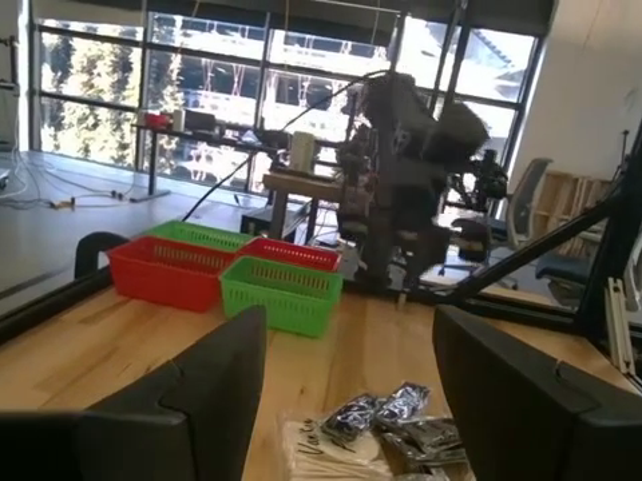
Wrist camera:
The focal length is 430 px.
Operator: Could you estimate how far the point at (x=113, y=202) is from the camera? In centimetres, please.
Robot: 419.9 centimetres
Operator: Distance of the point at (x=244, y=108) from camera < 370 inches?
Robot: yep
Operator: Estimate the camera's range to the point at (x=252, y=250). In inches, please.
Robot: 27.7 inches
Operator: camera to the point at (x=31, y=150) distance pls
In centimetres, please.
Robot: 434.6 centimetres
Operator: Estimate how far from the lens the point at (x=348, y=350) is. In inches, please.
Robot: 21.1 inches
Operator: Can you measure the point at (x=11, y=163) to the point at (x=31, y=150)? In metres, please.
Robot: 0.227 metres
